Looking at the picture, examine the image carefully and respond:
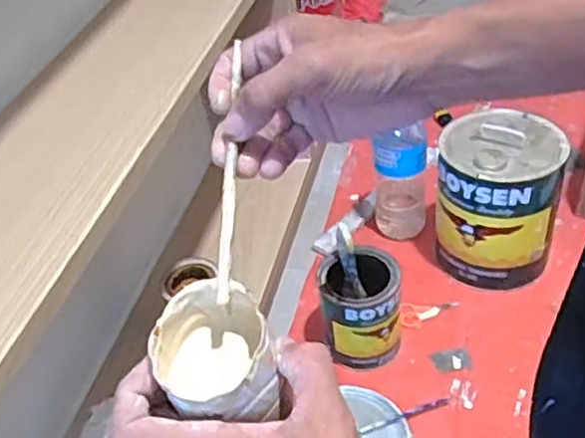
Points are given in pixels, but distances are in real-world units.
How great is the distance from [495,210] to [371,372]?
0.264m

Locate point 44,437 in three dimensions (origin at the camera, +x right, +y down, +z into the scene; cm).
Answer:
(-26.1, 23.0, 67.6)

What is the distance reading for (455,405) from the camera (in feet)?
2.656

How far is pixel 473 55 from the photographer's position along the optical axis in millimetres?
350

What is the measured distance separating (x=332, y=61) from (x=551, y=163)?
0.587 m

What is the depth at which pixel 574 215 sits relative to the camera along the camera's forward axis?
1046 mm

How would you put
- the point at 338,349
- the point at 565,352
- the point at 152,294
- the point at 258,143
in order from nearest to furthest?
1. the point at 258,143
2. the point at 565,352
3. the point at 152,294
4. the point at 338,349

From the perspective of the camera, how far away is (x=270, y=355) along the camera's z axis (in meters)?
0.321

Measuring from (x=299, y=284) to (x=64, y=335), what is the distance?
0.425 m

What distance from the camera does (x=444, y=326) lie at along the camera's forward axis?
0.906 meters

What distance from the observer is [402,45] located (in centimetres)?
34.7

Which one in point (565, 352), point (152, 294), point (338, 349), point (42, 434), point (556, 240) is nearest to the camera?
point (565, 352)

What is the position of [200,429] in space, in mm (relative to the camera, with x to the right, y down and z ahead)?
(-42, 96, 295)

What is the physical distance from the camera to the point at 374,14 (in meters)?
1.413

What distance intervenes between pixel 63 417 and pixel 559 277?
71.1 cm

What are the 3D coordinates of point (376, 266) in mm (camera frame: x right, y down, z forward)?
(107, 61, 842)

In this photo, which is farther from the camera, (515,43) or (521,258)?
(521,258)

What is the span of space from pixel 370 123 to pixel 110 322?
466 millimetres

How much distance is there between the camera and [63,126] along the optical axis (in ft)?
1.847

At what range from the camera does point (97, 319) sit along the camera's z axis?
0.733m

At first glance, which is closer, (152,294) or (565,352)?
(565,352)

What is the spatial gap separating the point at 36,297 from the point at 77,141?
0.613ft

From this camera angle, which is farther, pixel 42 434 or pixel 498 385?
pixel 498 385
